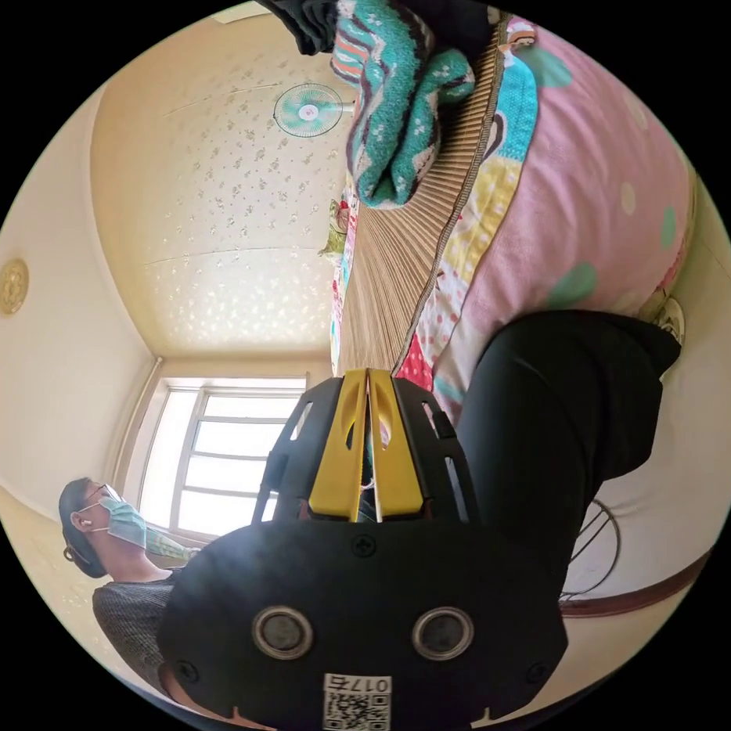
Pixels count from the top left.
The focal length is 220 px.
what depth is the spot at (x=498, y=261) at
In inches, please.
About 7.2 in.

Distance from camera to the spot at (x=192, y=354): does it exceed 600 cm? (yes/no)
No

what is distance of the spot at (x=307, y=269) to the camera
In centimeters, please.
About 210.7 cm from the camera.

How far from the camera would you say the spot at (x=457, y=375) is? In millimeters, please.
It's roughly 295 mm from the lens.

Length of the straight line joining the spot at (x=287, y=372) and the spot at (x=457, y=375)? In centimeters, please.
They're about 287.9 cm apart.

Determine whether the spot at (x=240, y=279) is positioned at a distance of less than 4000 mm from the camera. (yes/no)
Yes

